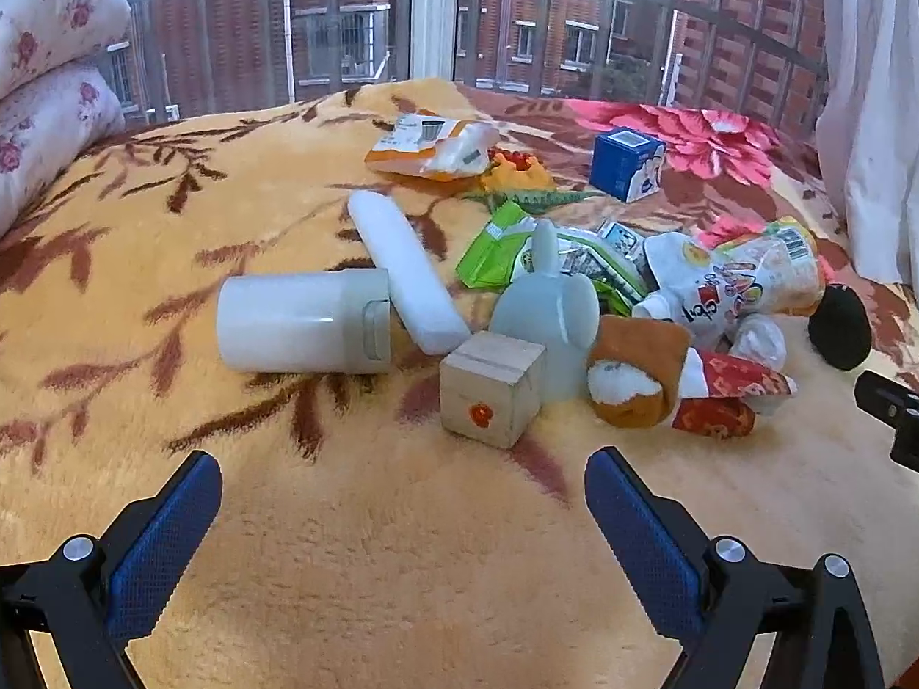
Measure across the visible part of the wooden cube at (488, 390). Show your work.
Real size ≈ 4.7 cm
Edges: (475, 441), (504, 336)
Size in the image = sqrt((504 - 475)^2 + (441 - 336)^2) = 109 px
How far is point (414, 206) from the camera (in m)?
0.330
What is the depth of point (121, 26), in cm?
42.7
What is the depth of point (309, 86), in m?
0.644
